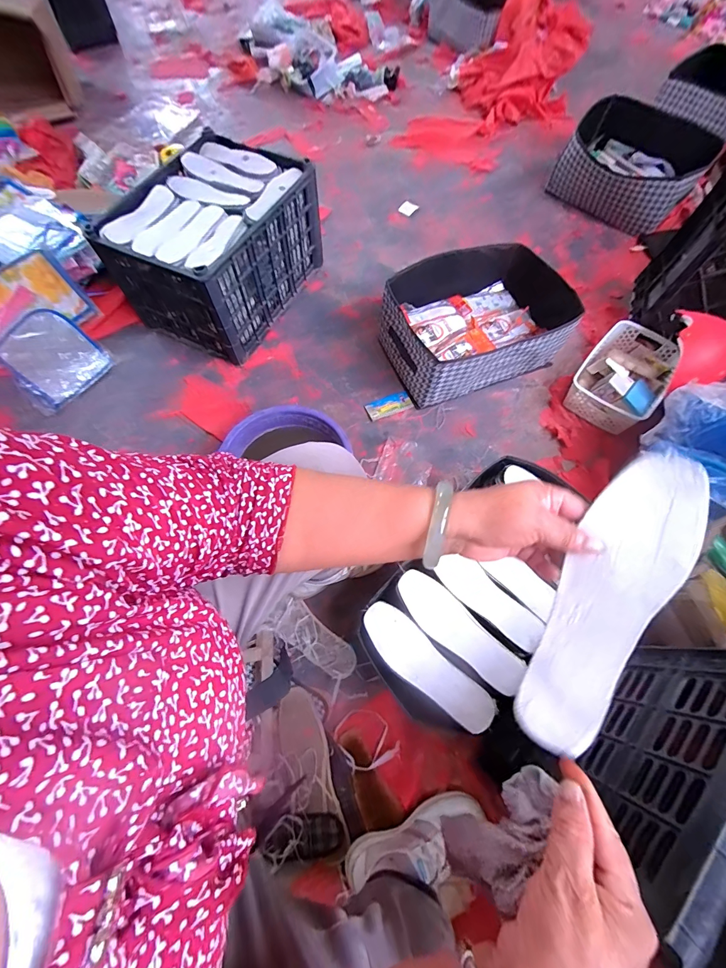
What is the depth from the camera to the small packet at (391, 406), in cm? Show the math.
Edges: (366, 414), (409, 397)
Physical size across the line of sight ~ 12.3 cm
Size in the image = sqrt((409 - 366)**2 + (414 - 397)**2) = 46 px
Focal length ~ 370 px
Distance from the camera = focal length * physical size / size in the image = 370 * 12.3 / 46 = 98.9 cm
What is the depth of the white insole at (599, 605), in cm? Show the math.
Edges: (683, 457), (539, 745)
Physical size across the line of sight ~ 24.4 cm
Size in the image = sqrt((683 - 539)**2 + (745 - 457)**2) = 322 px
Distance from the camera = focal length * physical size / size in the image = 370 * 24.4 / 322 = 28.0 cm
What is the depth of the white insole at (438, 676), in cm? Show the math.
Edges: (363, 616), (493, 718)
Physical size across the line of sight ~ 25.8 cm
Size in the image = sqrt((493 - 363)**2 + (718 - 616)**2) = 165 px
Distance from the camera = focal length * physical size / size in the image = 370 * 25.8 / 165 = 57.9 cm
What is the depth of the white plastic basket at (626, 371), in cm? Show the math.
Edges: (646, 328), (597, 427)
Physical size across the line of sight ~ 29.1 cm
Size in the image = sqrt((646 - 597)**2 + (427 - 328)**2) = 110 px
Distance from the camera = focal length * physical size / size in the image = 370 * 29.1 / 110 = 97.9 cm
